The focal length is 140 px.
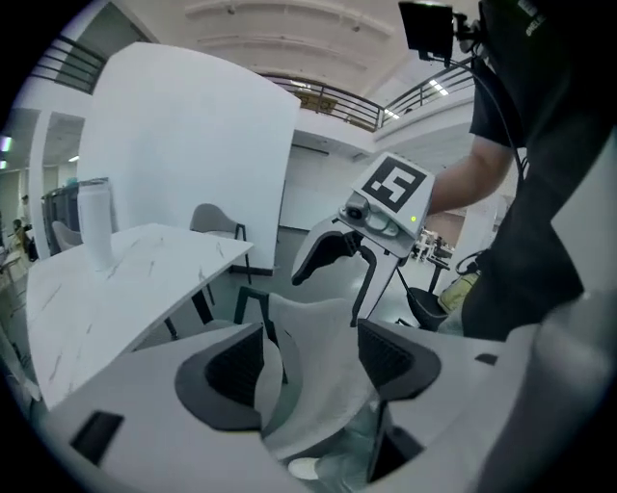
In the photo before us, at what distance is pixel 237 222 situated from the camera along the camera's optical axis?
146.2 cm

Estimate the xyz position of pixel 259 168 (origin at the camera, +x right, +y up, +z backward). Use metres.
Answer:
(-0.518, 0.821, -1.330)

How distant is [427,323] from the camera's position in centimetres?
74.5

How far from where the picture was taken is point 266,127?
3.898ft

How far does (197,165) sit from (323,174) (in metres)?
3.519

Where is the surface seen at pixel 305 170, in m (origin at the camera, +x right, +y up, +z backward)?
(-0.155, 2.227, -3.885)

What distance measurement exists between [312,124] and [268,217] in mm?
2396

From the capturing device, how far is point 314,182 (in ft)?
13.347

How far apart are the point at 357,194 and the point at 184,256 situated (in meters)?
0.504

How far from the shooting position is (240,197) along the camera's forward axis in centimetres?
138.7

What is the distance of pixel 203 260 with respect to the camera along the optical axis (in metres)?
0.381

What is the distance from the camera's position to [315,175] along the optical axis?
13.103 feet

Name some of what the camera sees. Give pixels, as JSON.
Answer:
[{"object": "white tumbler", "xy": [95, 222]}]

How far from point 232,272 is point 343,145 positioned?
3.361 m

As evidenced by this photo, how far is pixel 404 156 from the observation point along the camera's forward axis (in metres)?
2.841

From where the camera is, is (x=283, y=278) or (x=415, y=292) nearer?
(x=415, y=292)

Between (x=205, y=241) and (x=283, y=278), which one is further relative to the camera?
(x=283, y=278)
